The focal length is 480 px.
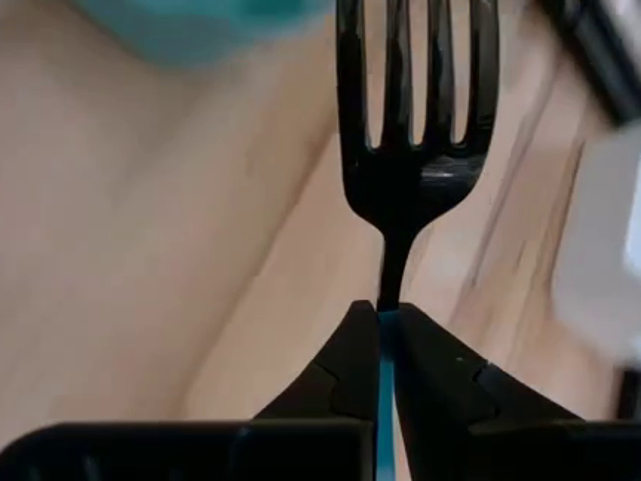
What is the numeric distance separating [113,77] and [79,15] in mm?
26

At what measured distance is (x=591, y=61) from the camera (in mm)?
424

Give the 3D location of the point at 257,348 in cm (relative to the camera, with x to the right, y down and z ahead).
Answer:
(-2.9, 5.1, 22.9)

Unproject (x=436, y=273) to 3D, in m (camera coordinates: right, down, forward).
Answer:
(0.075, 0.021, 0.305)

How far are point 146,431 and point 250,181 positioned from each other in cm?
20.3

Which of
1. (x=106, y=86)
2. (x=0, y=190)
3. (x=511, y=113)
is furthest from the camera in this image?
(x=511, y=113)

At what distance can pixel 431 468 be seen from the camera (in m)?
0.08

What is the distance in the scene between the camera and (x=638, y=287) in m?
0.32

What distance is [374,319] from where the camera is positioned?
0.307 ft

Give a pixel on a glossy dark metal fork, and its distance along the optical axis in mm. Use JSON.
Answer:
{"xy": [411, 186], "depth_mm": 98}

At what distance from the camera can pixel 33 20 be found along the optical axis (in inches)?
7.22

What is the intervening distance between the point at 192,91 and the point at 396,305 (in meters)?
0.16

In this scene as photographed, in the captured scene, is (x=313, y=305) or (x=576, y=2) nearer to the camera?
(x=313, y=305)

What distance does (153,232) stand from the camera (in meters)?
0.20

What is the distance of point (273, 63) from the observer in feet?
0.80

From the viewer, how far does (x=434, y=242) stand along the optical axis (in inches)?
12.04

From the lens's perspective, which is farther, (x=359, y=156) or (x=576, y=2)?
(x=576, y=2)

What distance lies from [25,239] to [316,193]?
13.2 centimetres
